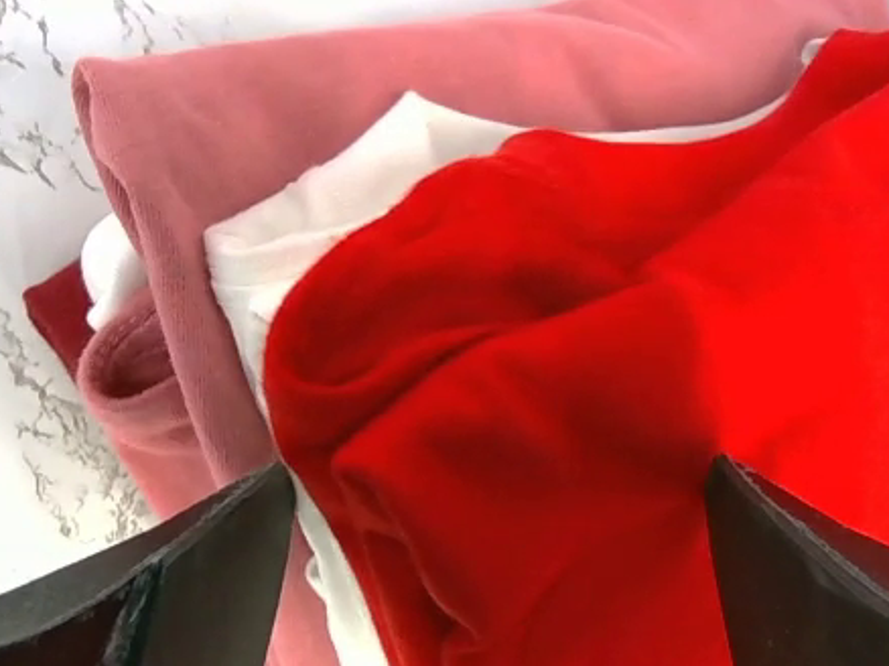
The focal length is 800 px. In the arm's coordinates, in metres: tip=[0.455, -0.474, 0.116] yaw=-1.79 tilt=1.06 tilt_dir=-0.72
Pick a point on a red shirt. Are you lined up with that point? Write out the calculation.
Red shirt: pixel (697, 362)
Spot straight below the gripper: (495, 484)
Gap right in the image ≈ 0.026 m
Gap up in the image ≈ 0.023 m
Image right, in the arm's axes = (cos(yaw), sin(yaw)) = (cos(-1.79), sin(-1.79)) = (-0.217, -0.976)
Image up, in the arm's axes = (-sin(yaw), cos(yaw)) = (0.976, -0.217)
Move = gap right * image right + gap up * image up = 0.026 * (-0.217, -0.976) + 0.023 * (0.976, -0.217) = (0.017, -0.030) m
Target = tip + move = (0.455, -0.474) + (0.017, -0.030) = (0.472, -0.504) m
Distance to move = sqrt(0.017^2 + (-0.030)^2) = 0.034 m
Lined up (within 0.02 m)? 0.034 >= 0.02, so no
